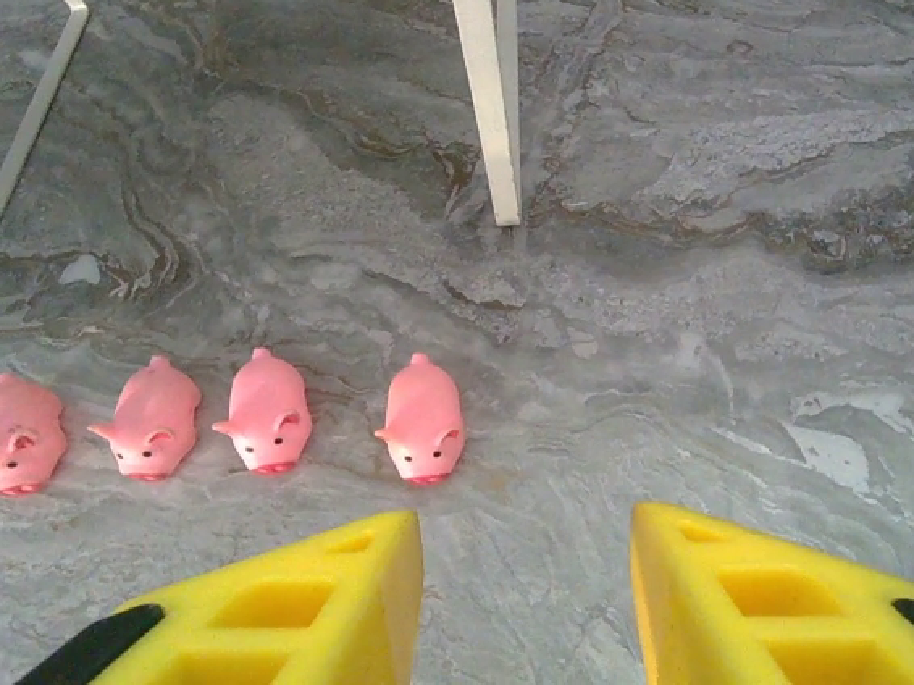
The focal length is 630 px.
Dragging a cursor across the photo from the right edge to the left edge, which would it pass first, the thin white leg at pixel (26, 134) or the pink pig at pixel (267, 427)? the pink pig
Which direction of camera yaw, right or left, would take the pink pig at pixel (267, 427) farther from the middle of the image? right
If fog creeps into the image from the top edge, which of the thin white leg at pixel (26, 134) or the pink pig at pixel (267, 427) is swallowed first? the thin white leg
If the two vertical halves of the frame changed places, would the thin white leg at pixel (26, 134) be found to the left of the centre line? no
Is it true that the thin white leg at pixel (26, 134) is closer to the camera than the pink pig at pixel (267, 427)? no
